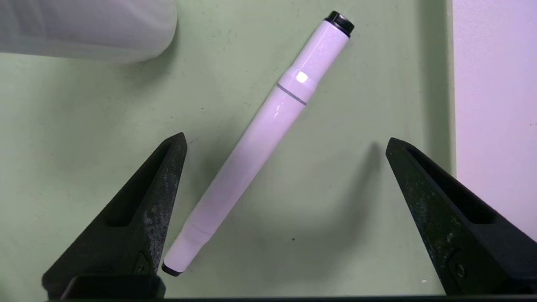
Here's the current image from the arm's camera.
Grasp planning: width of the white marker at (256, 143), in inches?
0.6
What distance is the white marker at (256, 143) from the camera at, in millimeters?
122
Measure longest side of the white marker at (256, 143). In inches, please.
6.0
